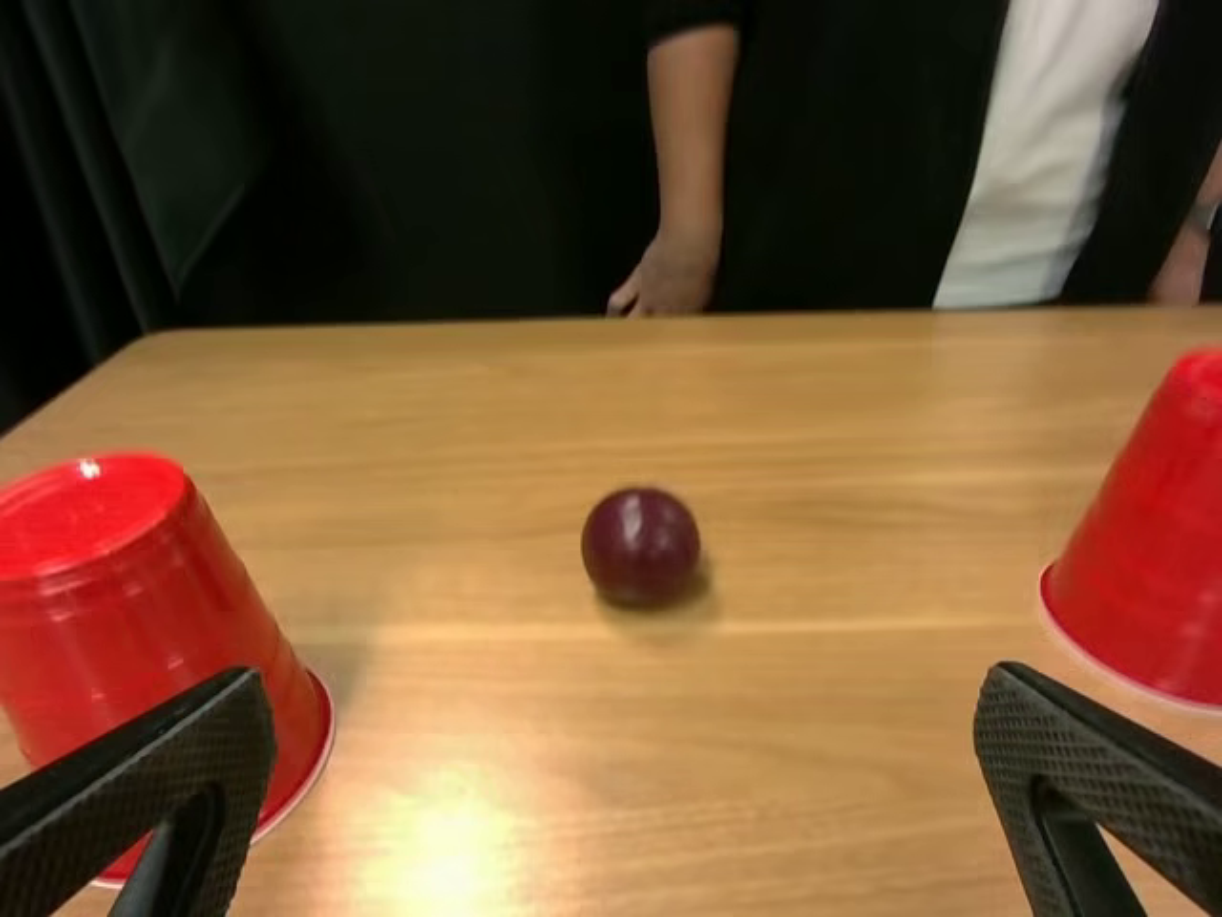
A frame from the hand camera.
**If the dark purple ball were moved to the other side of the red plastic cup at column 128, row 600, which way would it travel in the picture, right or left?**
left

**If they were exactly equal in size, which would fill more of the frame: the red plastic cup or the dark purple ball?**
the red plastic cup

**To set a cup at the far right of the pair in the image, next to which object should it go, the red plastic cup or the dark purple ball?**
the dark purple ball

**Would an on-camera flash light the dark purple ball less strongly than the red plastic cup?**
yes

